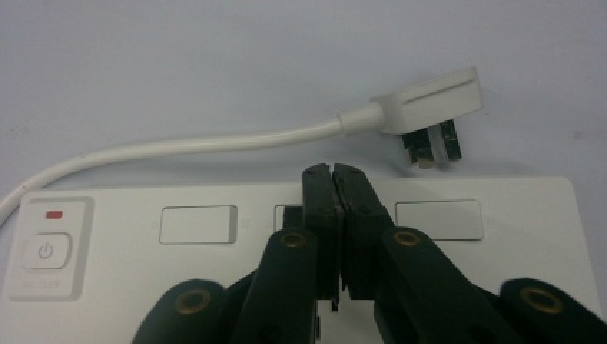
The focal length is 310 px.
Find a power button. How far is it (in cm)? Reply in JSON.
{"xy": [47, 247], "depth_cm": 11.7}
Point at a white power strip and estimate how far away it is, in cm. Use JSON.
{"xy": [110, 244], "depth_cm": 11.7}
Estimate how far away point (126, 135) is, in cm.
15.5
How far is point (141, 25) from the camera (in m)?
0.170
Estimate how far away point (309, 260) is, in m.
0.065
